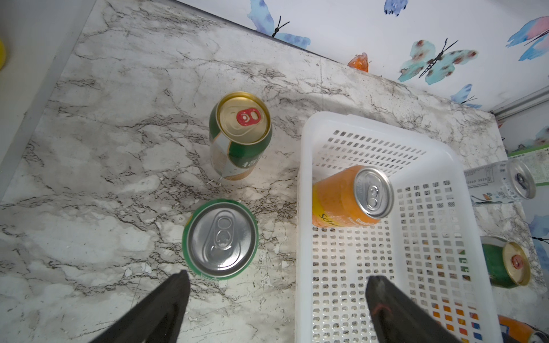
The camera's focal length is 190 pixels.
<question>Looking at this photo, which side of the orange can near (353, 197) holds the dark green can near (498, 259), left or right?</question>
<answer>right</answer>
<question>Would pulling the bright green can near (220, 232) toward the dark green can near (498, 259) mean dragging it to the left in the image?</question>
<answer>no</answer>
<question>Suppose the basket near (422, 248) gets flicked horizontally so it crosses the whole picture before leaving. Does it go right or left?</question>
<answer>left</answer>
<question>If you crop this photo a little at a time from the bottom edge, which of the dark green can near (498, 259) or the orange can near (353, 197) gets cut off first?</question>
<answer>the dark green can</answer>
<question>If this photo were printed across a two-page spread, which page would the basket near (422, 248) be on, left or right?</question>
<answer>right</answer>
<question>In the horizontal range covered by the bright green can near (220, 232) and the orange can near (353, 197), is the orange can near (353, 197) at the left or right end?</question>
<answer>right</answer>
